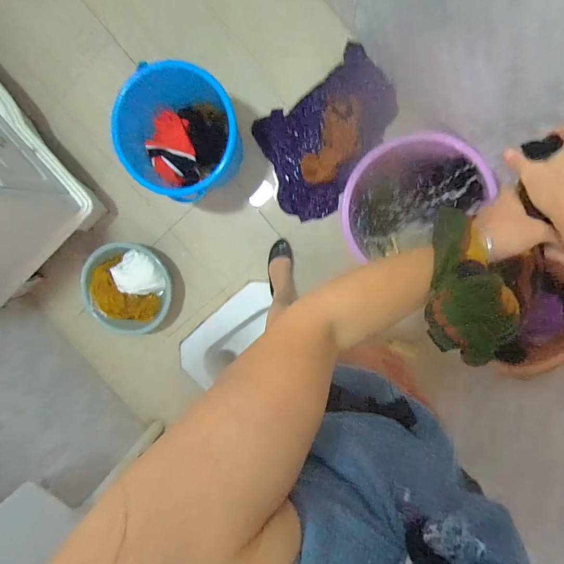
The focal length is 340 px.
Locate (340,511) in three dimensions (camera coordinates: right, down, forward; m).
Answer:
(0.032, 0.127, 0.190)

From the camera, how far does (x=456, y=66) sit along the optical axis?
0.776 metres

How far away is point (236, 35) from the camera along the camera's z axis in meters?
1.073

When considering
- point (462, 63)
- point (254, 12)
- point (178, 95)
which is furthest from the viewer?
point (254, 12)

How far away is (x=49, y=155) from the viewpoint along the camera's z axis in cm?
102.6

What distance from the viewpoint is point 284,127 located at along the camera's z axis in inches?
42.69

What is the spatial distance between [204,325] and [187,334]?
0.068 metres

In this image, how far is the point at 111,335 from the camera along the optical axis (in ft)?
3.893

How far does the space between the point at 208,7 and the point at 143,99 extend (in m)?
0.449

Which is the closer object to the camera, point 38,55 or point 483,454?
point 483,454

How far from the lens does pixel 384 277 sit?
30.4 cm

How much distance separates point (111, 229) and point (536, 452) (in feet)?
4.345

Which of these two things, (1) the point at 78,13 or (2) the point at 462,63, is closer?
(2) the point at 462,63

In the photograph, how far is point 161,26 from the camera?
3.512 ft

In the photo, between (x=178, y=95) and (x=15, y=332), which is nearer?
(x=178, y=95)

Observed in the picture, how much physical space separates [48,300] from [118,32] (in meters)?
0.893

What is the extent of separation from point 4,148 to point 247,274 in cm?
76.3

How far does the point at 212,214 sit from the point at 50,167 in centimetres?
47.9

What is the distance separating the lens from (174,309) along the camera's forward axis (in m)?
1.181

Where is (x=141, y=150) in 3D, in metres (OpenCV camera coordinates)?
(-0.376, -0.353, 0.920)

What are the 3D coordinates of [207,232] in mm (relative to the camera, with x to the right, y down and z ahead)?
(-261, -174, 1203)

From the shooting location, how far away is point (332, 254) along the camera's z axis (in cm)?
119.1

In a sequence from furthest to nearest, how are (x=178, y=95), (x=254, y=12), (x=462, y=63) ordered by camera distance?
(x=254, y=12) > (x=178, y=95) > (x=462, y=63)
